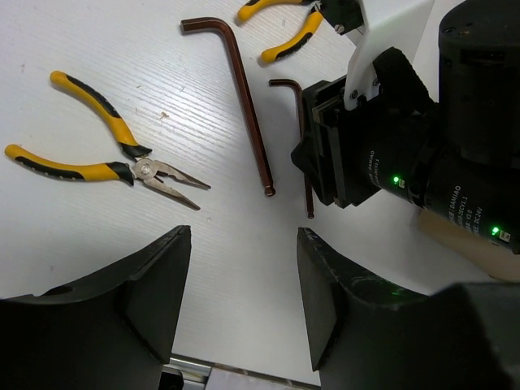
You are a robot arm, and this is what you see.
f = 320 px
Q1. Along the gripper's pointing direction, would the longer rod @ [242, 97] lie beyond a 8 cm advance? True or false? If something is missing from the image, reply "n/a".
A1. True.

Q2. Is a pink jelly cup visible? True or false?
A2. False.

